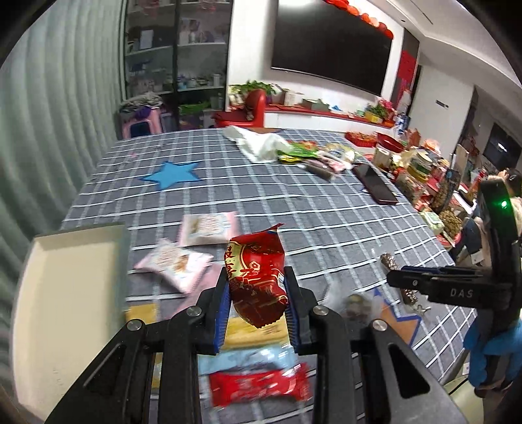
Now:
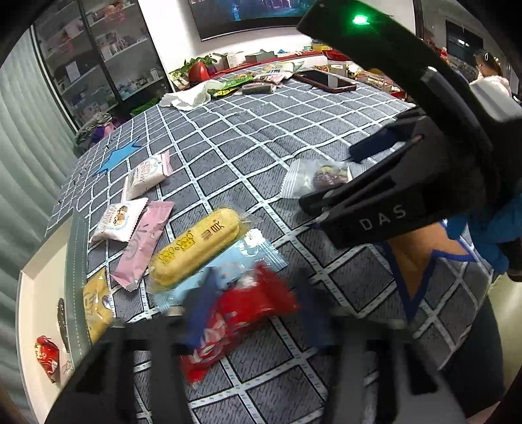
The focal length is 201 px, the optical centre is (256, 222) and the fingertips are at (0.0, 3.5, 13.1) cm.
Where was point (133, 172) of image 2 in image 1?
[197, 218]
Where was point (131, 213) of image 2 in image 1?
[192, 267]
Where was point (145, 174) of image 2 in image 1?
[211, 231]
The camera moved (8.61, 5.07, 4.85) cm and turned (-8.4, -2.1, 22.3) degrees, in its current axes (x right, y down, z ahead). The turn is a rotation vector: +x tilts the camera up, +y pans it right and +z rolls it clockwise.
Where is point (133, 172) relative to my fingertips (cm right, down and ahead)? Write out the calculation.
Match in image 1: (197, 218)
Lens distortion: too large to triangulate
Depth ≈ 22.1 cm
Right of the camera ≈ -16.0 cm
Down from the camera ≈ -6.5 cm
From the fingertips = (right, down, depth) − fingertips = (-16.0, -6.5, 22.1) − (0.0, 3.5, 13.1) = (-16.0, -10.0, 9.0) cm
Would the fingertips close on that exact spot? no
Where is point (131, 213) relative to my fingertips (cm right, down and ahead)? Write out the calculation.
Match in image 1: (192, 267)
Lens distortion: too large to triangulate
Depth ≈ 18.2 cm
Right of the camera ≈ -13.1 cm
Down from the camera ≈ -1.0 cm
From the fingertips = (right, down, depth) − fingertips = (-13.1, -1.0, 18.2) − (0.0, 3.5, 13.1) = (-13.1, -4.5, 5.1) cm
Would the fingertips close on that exact spot? no
